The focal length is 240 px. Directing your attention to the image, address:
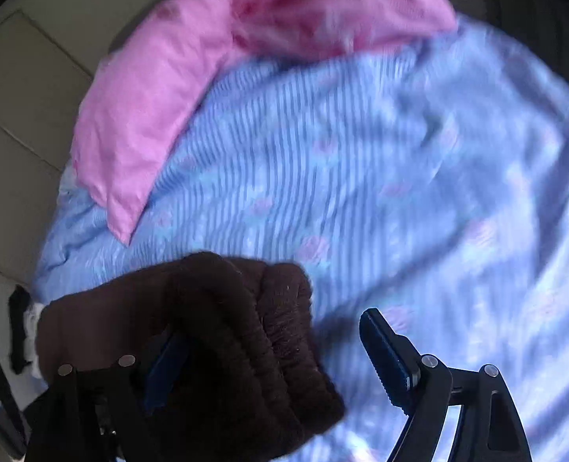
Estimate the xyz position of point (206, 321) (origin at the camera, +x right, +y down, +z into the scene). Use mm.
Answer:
(-31, 37, 89)

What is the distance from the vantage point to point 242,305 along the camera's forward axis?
0.307 feet

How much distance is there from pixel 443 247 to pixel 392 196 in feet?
0.145

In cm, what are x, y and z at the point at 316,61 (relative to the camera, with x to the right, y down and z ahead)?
(3.6, -18.4, 21.3)

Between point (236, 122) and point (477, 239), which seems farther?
point (236, 122)

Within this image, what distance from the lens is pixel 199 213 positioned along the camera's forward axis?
0.199 m

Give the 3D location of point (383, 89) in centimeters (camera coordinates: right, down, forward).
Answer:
(8.1, -11.5, 15.9)

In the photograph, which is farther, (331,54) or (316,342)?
(331,54)

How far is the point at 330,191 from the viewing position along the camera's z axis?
6.20 inches

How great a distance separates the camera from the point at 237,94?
270 mm

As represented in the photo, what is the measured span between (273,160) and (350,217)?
0.077m

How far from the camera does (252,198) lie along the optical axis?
7.24 inches

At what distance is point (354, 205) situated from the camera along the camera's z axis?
0.477 ft

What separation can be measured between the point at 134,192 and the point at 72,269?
27.1cm

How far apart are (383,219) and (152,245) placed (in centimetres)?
20.5

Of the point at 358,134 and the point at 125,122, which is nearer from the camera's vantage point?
the point at 358,134

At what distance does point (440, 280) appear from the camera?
103 mm

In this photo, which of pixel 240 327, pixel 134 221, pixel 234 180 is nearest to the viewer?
pixel 240 327

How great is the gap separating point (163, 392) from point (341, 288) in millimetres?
102

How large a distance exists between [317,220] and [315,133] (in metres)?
0.069

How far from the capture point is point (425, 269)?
0.360 feet

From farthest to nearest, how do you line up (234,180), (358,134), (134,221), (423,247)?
(134,221), (234,180), (358,134), (423,247)

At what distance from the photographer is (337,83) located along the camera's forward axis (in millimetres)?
174
